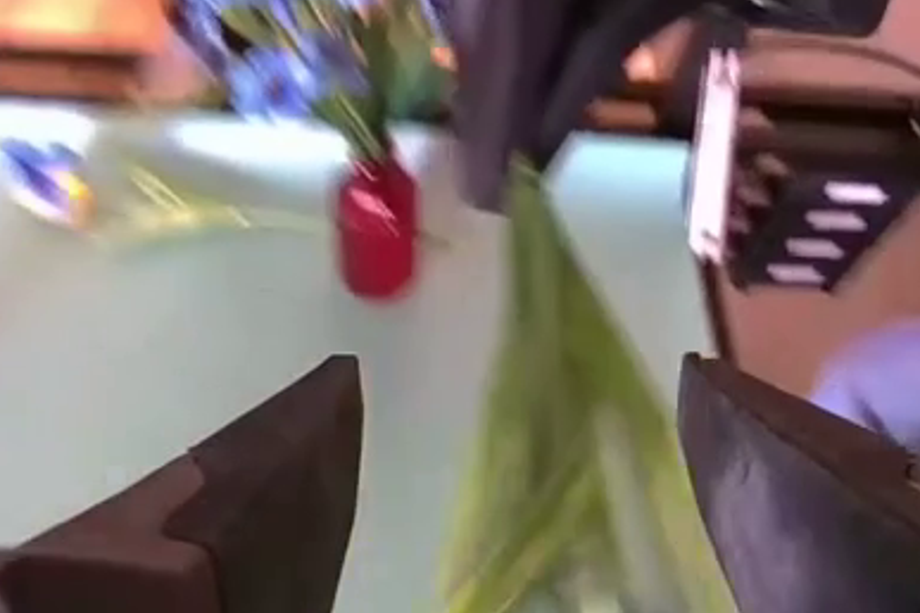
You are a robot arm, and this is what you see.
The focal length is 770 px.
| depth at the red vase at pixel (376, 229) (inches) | 18.9 |
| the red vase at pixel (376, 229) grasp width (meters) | 0.051 |
